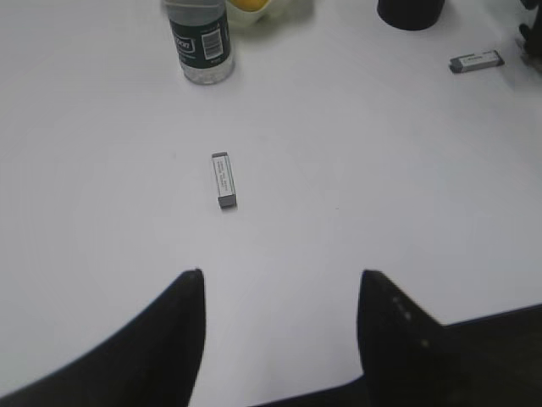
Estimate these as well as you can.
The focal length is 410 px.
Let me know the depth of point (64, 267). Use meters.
The camera sees point (64, 267) at a depth of 0.335 meters.
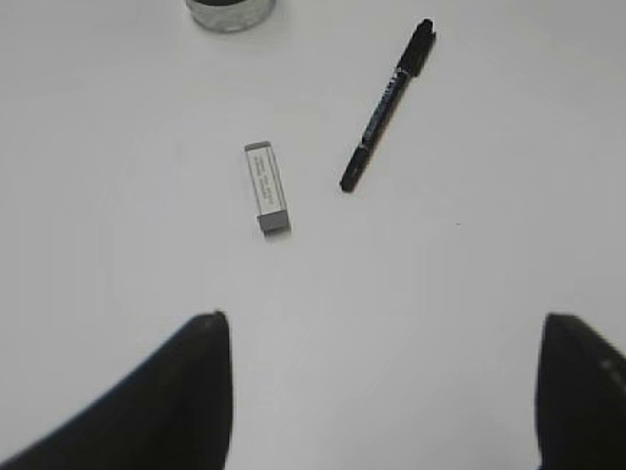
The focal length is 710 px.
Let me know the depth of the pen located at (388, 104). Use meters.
The camera sees the pen located at (388, 104) at a depth of 0.408 meters.
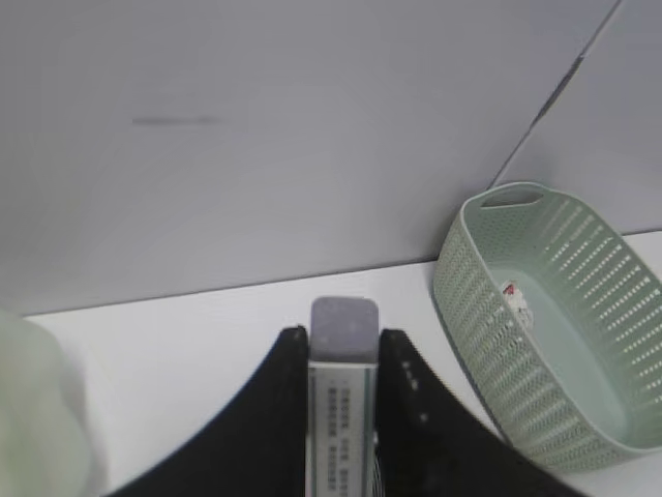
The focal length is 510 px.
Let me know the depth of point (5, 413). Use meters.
The camera sees point (5, 413) at a depth of 0.311 meters.
